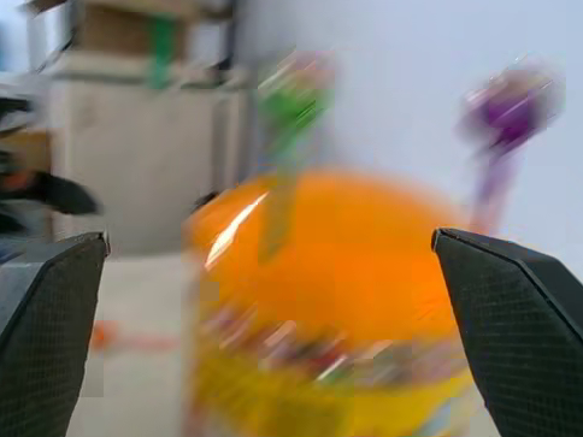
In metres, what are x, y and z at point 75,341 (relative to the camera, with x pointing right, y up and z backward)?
(-0.037, -0.021, -0.077)

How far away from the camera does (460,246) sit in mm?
96

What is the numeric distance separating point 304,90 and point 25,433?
0.137 m

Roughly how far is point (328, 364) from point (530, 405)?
4.96 inches

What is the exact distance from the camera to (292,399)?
20.2cm

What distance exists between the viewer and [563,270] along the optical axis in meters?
0.076

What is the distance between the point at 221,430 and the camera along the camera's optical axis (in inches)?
8.90

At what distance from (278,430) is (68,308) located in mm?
158

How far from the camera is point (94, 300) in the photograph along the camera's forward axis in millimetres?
89

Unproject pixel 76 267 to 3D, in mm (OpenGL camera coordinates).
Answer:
(-38, -9, -80)

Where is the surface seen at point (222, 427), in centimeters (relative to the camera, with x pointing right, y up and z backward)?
(-3.3, -10.1, -22.5)

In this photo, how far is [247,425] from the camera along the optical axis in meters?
0.215

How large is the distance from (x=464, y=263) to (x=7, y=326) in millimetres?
78

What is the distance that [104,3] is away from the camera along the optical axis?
89.5cm

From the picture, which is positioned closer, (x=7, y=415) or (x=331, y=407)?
(x=7, y=415)

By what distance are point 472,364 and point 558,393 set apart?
0.075ft

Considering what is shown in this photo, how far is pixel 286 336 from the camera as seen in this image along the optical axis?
7.76 inches

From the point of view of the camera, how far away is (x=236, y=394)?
0.702 feet

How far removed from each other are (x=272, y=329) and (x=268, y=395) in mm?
31

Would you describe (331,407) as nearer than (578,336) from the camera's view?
No
